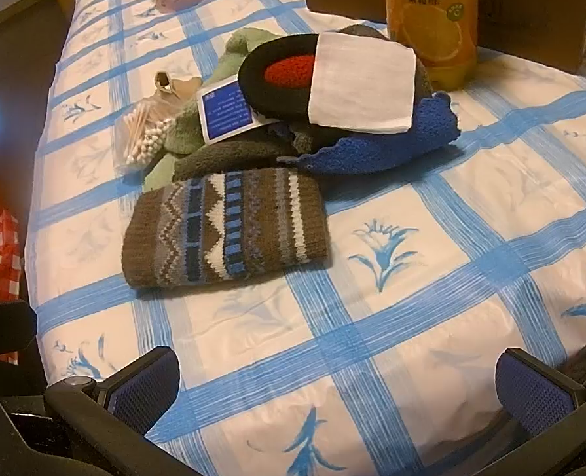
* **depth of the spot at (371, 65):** 34 centimetres.
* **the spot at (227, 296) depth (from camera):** 33 centimetres.
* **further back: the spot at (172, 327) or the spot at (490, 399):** The spot at (172, 327).
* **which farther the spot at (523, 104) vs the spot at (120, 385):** The spot at (523, 104).
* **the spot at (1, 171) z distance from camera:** 151 centimetres.
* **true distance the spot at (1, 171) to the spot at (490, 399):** 173 centimetres.
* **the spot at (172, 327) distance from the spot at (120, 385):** 23 centimetres.
